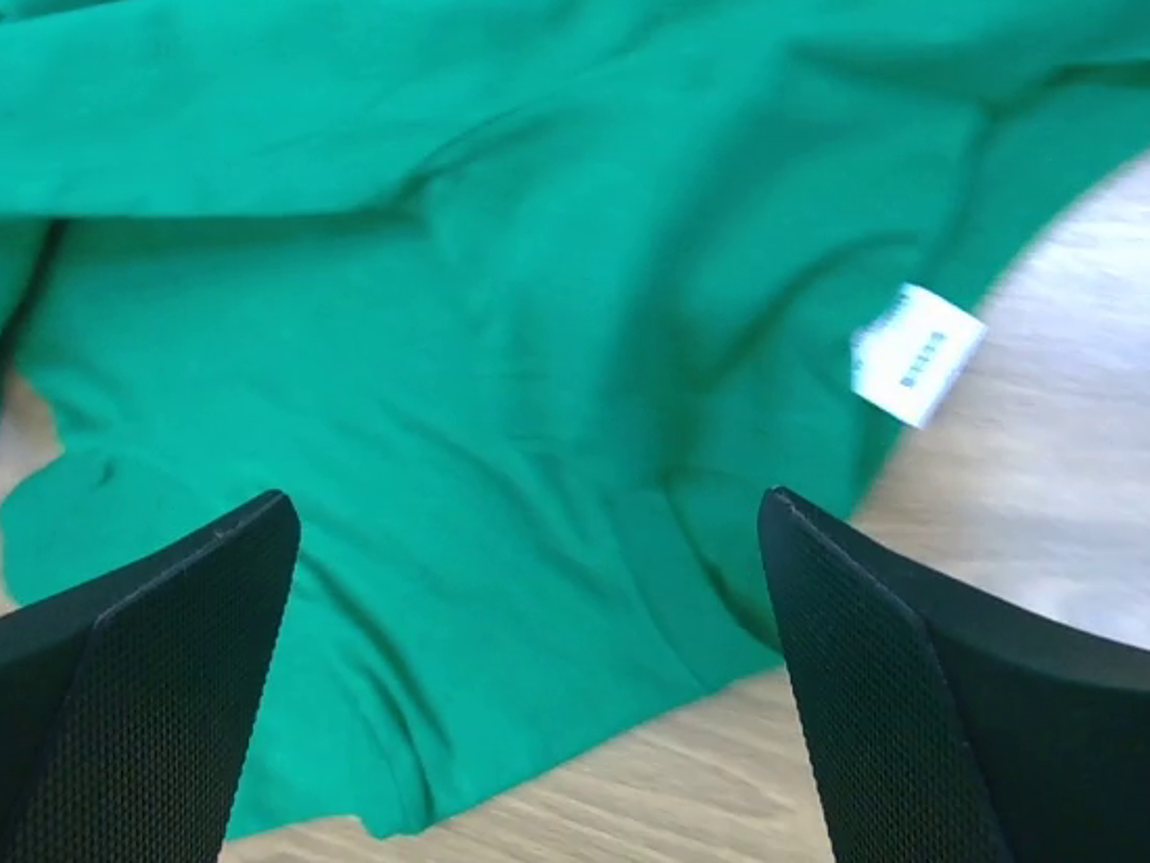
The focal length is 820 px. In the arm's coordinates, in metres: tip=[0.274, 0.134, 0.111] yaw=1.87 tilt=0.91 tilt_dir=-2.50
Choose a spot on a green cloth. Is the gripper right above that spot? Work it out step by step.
Green cloth: pixel (488, 232)
Going straight down, the gripper lands at: (661, 458)
Error right in the image ≈ -0.049 m
Error up in the image ≈ 0.066 m
Image right, in the arm's axes = (cos(yaw), sin(yaw)) = (cos(1.87), sin(1.87)) = (-0.295, 0.956)
Image up, in the arm's axes = (-sin(yaw), cos(yaw)) = (-0.956, -0.295)
Move = error right × image right + error up × image up = -0.049 × (-0.295, 0.956) + 0.066 × (-0.956, -0.295) = (-0.049, -0.066) m
New position = tip + move = (0.274, 0.134) + (-0.049, -0.066) = (0.225, 0.068) m
Length of the move = √((-0.049)² + (-0.066)²) = 0.082 m
Lined up (within 0.02 m)? 0.082 ≥ 0.02, so no
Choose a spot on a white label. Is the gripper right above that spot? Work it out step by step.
White label: pixel (910, 354)
Going straight down, the gripper lands at: (661, 458)
Error right in the image ≈ 0.064 m
Error up in the image ≈ 0.028 m
Image right, in the arm's axes = (cos(yaw), sin(yaw)) = (cos(1.87), sin(1.87)) = (-0.295, 0.956)
Image up, in the arm's axes = (-sin(yaw), cos(yaw)) = (-0.956, -0.295)
Move = error right × image right + error up × image up = 0.064 × (-0.295, 0.956) + 0.028 × (-0.956, -0.295) = (-0.046, 0.053) m
New position = tip + move = (0.274, 0.134) + (-0.046, 0.053) = (0.228, 0.187) m
Length of the move = √((-0.046)² + 0.053²) = 0.070 m
Lined up (within 0.02 m)? 0.070 ≥ 0.02, so no
